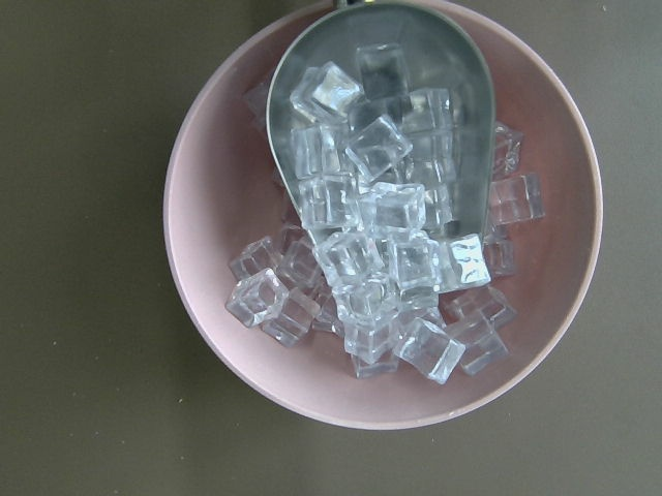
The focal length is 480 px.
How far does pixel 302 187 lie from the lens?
0.737ft

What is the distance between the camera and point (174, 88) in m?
0.313

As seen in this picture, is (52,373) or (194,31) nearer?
(194,31)

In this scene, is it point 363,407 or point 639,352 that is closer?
point 363,407

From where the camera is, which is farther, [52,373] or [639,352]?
[52,373]

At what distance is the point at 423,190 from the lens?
8.60 inches

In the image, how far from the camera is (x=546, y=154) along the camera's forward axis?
23.9cm

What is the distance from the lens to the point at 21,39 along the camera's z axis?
31.4 cm

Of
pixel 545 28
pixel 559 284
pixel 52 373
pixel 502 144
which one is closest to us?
pixel 559 284

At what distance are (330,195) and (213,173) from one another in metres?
0.069

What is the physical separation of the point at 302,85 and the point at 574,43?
0.626 feet

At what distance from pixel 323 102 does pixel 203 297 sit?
4.37 inches

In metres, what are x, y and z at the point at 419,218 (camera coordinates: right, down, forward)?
(0.040, -0.013, 0.217)

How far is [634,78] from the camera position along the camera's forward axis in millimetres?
297

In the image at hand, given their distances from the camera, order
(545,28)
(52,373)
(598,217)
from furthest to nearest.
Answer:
(52,373)
(545,28)
(598,217)

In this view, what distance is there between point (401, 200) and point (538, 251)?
9.4cm

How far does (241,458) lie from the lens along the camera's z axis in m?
0.340

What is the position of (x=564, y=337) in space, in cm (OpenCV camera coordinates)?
(15.4, 6.1, 31.8)

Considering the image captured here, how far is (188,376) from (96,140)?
17.3 centimetres

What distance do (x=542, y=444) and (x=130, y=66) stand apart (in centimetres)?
37.5

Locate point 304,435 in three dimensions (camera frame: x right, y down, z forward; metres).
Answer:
(-0.019, 0.133, 0.336)

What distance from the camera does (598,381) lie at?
1.049 ft

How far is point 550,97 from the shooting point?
0.701ft
